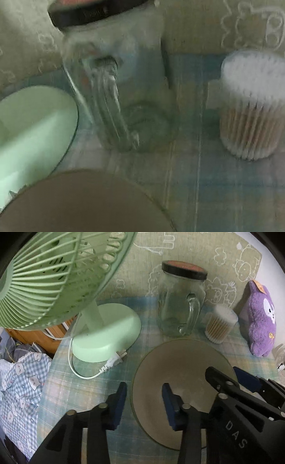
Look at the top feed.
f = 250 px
1. Looking at this photo, what's the depth of the surface at x=2, y=184 (cm)?
21.6
2. What depth does the camera see the surface at x=114, y=212 at (cm)?
12.4
3. What distance separates the surface at x=278, y=128 from the camera (cm)?
16.9
4. Camera distance of the surface at x=57, y=102 (cm)?
27.5
